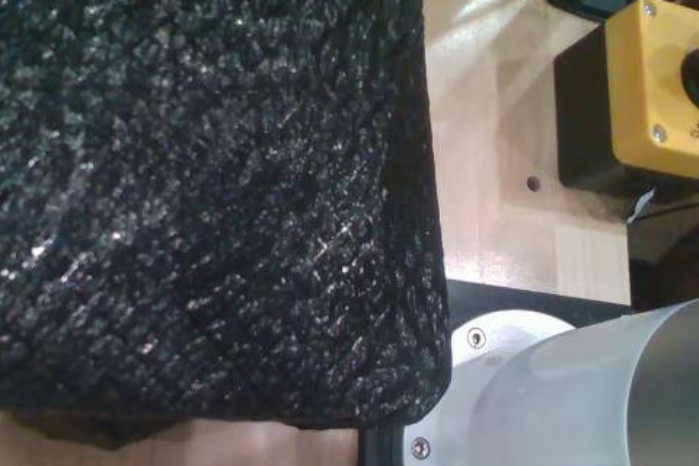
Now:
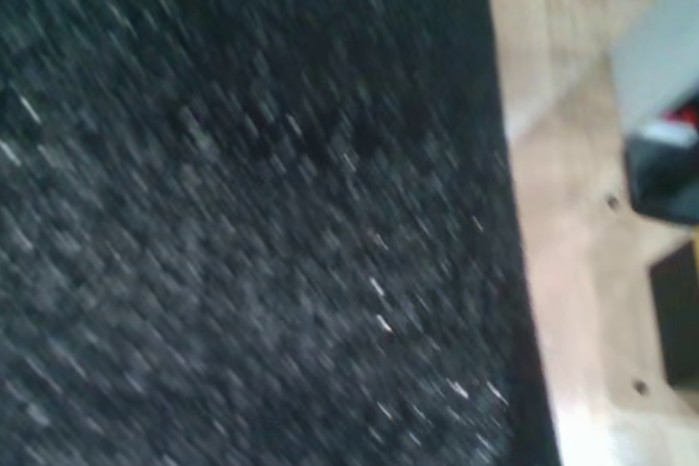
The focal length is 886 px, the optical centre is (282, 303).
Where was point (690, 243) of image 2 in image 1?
[600, 28]
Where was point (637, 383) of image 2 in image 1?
[529, 179]
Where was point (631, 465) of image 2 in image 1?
[513, 259]
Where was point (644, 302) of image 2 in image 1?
[546, 95]
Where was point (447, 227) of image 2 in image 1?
out of view
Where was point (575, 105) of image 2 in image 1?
out of view
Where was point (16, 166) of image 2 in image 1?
out of view
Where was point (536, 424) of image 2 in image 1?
[411, 192]
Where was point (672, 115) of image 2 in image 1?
out of view
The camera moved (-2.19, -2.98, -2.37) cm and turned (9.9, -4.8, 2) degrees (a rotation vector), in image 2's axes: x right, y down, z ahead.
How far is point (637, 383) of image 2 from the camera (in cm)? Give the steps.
In image 1: (529, 179)
Lens distortion: small
Without the rotation = (529, 179) rotated by (-9.9, 4.8, -2) degrees = (606, 322)
Parallax in y = 322 - 383 = -61 px
Pixels from centre = 322 - 303 = 19 px
Depth = (focal length * move down - pixels from centre * move ahead) / parallax = (886 * (-2.98) - 19 * (-2.37)) / (-61) = (-2640.28 - (-45.03)) / (-61) = -2595.25 / (-61) = 42.5 cm
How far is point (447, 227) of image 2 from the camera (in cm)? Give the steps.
In image 1: out of view, so can't triangulate
Estimated depth ~ 32.4 cm
